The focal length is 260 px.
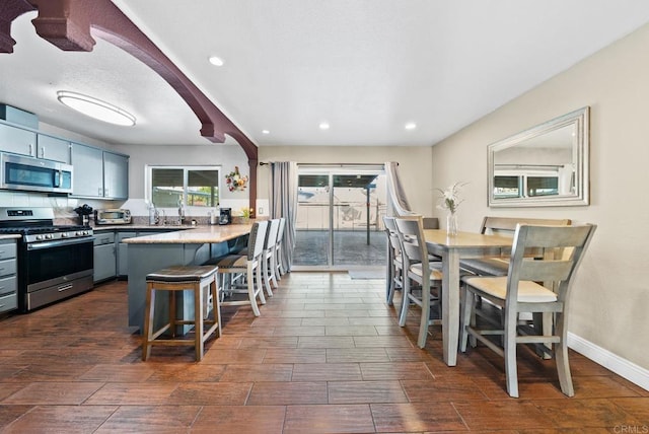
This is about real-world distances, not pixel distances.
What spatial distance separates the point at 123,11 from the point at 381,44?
163 cm

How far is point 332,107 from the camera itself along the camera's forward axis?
3018 millimetres

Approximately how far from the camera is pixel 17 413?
140 cm

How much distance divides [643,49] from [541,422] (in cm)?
232

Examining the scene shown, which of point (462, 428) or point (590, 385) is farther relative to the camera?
point (590, 385)

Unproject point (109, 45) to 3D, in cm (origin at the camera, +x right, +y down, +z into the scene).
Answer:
(-161, -128, 198)

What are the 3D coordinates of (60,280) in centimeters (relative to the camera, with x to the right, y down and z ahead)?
(-310, 74, 311)

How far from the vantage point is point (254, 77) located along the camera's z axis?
2.35 m

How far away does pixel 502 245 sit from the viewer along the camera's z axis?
6.11 ft

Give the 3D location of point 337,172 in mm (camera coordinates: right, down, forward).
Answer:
(230, -801, 4805)

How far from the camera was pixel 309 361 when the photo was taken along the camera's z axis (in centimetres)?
189

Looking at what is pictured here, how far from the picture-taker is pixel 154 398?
1.52 meters

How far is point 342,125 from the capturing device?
3.58 metres

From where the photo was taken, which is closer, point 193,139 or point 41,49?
point 41,49

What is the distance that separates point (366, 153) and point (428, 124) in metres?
1.31

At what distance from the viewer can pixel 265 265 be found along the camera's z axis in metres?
3.28

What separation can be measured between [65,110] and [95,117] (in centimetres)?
67

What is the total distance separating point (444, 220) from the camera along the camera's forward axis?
14.0 feet

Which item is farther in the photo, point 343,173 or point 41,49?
point 343,173

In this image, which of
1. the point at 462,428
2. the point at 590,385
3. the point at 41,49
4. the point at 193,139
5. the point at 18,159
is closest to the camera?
the point at 462,428

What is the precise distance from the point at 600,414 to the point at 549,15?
226 centimetres

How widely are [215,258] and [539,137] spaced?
11.4 ft

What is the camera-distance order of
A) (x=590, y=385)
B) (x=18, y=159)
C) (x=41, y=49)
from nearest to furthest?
(x=590, y=385) → (x=41, y=49) → (x=18, y=159)
